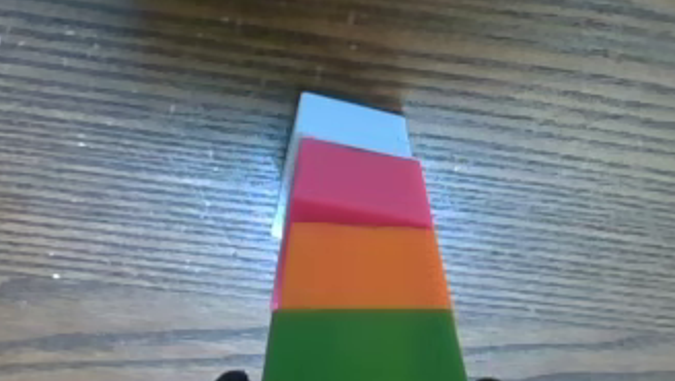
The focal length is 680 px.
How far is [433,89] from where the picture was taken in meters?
0.163

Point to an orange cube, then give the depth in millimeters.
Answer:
[361, 264], 107 millimeters

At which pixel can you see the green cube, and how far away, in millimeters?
[361,367], 89 millimeters

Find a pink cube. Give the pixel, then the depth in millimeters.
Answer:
(359, 188), 125 millimeters

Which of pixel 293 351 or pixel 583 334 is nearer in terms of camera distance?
pixel 293 351

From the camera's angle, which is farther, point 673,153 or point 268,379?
point 673,153

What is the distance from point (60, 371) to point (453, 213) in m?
0.124

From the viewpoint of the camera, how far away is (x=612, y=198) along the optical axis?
175 millimetres

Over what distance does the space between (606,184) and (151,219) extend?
119 millimetres

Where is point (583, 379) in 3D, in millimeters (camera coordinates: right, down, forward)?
(75, 58, 202)

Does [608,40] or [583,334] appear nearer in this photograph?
[608,40]

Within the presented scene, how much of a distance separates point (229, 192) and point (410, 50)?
5.8 centimetres

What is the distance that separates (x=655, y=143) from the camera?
0.552 feet

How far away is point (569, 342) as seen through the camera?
7.72 inches

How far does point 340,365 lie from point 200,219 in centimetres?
9.7

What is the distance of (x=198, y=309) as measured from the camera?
19.0 centimetres

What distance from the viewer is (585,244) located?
18.1cm

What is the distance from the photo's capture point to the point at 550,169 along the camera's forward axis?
0.172 metres

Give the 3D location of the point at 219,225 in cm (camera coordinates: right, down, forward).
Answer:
(-3.1, 0.9, 17.8)

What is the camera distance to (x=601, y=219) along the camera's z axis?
178 millimetres

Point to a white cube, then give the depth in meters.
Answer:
[350,122], 0.154 meters
